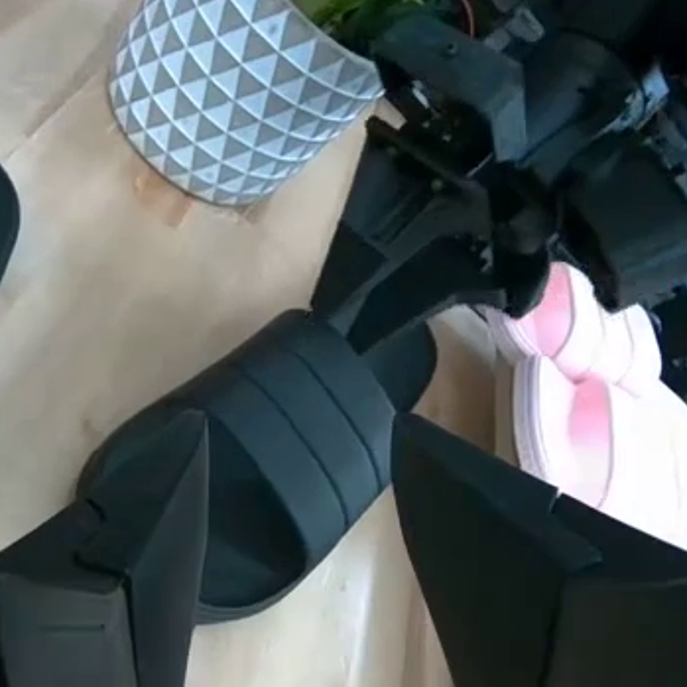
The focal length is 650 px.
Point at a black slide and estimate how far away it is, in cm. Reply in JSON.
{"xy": [290, 398], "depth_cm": 26.6}
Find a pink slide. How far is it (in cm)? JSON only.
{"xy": [609, 439], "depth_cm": 37.4}
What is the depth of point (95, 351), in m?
0.291
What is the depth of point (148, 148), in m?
0.358
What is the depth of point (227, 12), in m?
0.293
